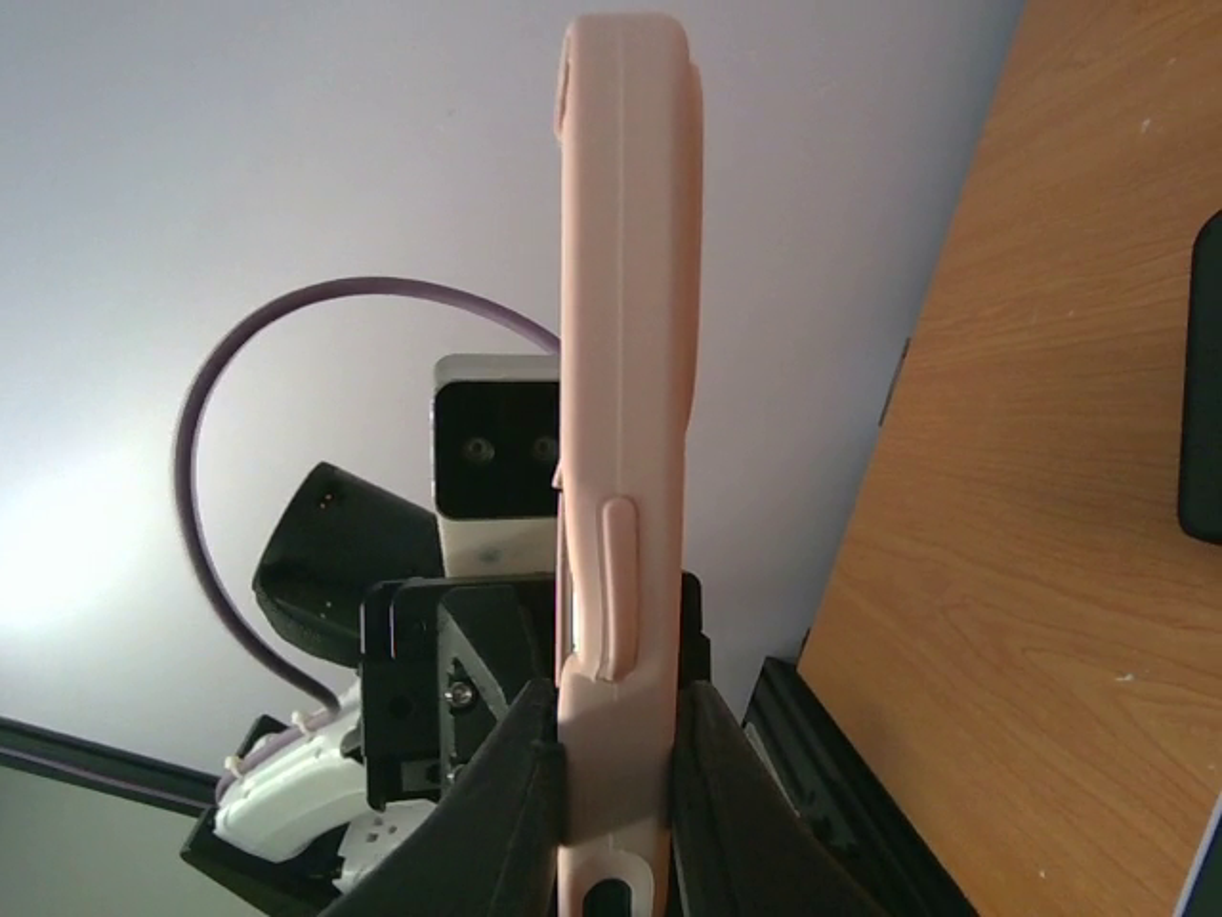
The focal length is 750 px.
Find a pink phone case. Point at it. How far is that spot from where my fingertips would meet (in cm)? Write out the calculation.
Where the fingertips would meet: at (621, 709), depth ≈ 9.6 cm
Pink phone case: at (631, 119), depth ≈ 6.8 cm
Forward = object depth − fingertip depth = 6.8 − 9.6 = -2.8 cm
Right of the fingertips ≈ 0.0 cm
Down from the fingertips ≈ -6.3 cm
Straight-line distance = √(forward² + right² + down²) = √((-2.8)² + 0.0² + (-6.3)²) = 6.9 cm
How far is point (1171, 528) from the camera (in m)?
0.309
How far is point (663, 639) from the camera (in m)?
0.075
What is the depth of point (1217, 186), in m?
0.342
